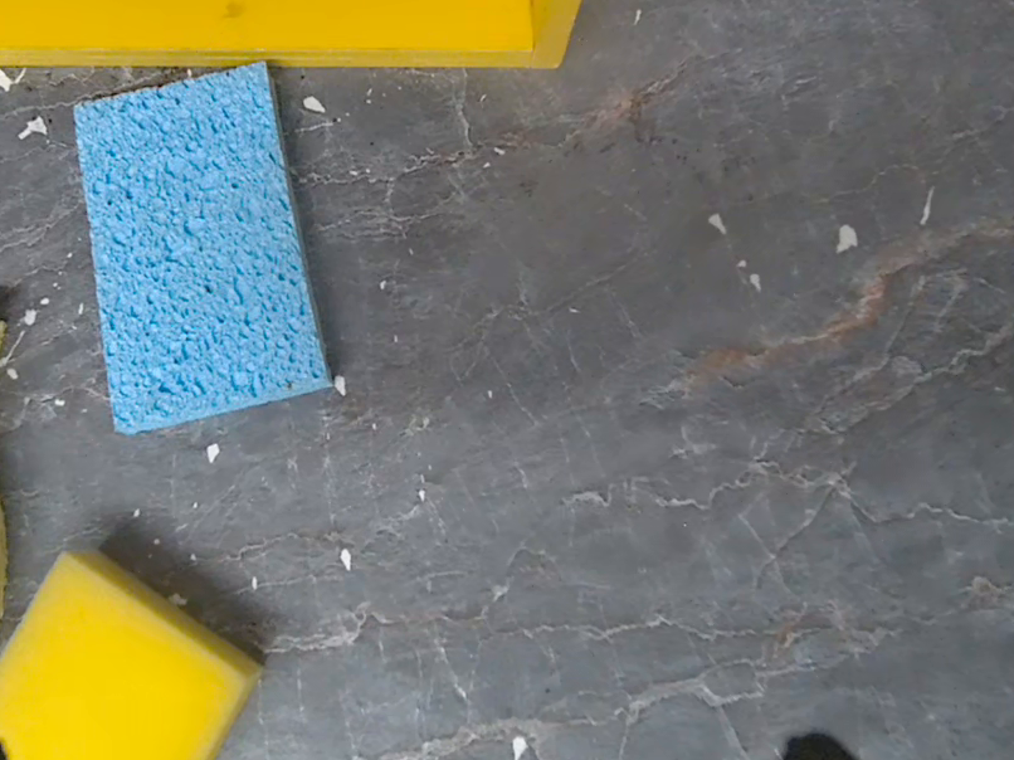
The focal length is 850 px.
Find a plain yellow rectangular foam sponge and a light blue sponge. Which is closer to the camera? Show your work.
Plain yellow rectangular foam sponge: at (116, 692), depth ≈ 25.7 cm
Light blue sponge: at (191, 215), depth ≈ 31.1 cm
Compare the depths: 25.7 < 31.1
Closer to the camera: plain yellow rectangular foam sponge
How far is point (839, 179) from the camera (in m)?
0.321
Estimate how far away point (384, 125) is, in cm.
33.3
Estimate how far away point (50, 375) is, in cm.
31.2
